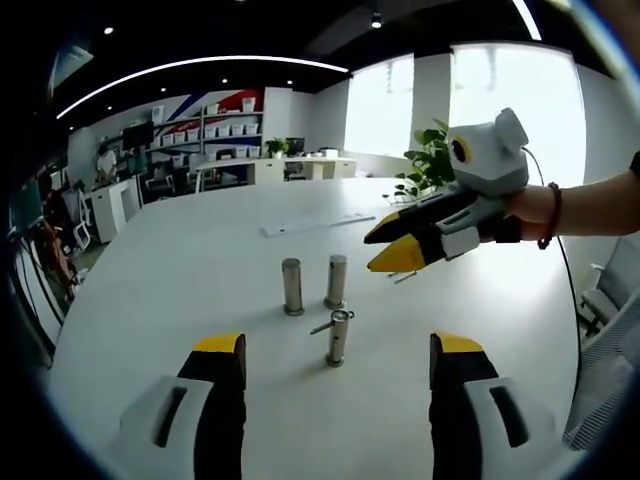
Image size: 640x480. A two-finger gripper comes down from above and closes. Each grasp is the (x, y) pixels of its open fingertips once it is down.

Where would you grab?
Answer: [[319, 319], [341, 367]]

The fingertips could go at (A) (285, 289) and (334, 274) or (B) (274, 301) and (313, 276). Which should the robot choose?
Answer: B

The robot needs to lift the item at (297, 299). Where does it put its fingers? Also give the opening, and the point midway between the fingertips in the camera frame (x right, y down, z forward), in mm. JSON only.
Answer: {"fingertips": [[265, 284], [321, 289]], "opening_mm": 62, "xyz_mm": [-44, 48, 223]}

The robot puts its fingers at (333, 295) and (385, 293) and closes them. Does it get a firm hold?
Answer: No

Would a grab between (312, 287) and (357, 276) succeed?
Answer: Yes

